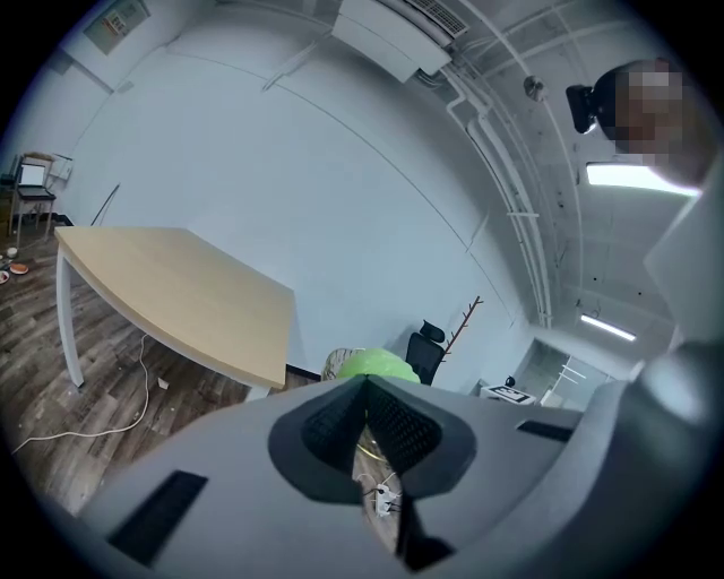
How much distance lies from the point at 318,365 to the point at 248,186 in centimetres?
169.8

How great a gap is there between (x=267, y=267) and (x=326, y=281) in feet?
1.60

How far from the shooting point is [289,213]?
1182 millimetres

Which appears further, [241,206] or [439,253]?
[439,253]

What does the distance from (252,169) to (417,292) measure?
1882 millimetres

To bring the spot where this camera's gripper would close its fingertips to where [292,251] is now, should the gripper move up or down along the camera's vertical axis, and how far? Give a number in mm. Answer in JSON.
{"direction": "up", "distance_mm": 356}

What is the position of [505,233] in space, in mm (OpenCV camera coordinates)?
(2225, -890, 2155)

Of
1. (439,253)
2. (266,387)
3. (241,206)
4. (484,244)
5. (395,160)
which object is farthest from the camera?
(484,244)

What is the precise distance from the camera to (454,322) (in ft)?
7.08

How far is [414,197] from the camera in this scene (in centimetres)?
150.2

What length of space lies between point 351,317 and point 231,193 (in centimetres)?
144.0

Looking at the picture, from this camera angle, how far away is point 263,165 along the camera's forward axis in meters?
1.01

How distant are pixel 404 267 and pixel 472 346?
2049 millimetres

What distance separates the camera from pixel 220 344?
388 mm

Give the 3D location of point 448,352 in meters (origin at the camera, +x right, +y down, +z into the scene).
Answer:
(1.248, 0.911, 2.267)

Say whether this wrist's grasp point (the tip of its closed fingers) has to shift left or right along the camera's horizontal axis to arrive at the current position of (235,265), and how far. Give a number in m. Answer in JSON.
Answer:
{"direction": "left", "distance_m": 0.879}

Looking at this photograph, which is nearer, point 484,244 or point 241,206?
point 241,206

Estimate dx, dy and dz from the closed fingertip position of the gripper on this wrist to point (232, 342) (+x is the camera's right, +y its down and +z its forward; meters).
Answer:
(-0.402, 0.104, 0.320)

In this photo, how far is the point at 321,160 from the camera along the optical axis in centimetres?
114.9

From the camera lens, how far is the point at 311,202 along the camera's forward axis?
121.9 centimetres

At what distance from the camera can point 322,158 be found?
115.0 centimetres

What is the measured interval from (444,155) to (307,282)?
196.2 centimetres

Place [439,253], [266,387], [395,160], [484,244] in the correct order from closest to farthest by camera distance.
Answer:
[266,387], [395,160], [439,253], [484,244]

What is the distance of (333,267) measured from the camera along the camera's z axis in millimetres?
1413

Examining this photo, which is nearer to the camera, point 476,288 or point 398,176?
point 398,176

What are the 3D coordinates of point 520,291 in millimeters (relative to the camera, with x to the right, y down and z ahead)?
(3290, 22, 2819)

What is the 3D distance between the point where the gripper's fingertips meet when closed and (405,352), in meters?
2.05
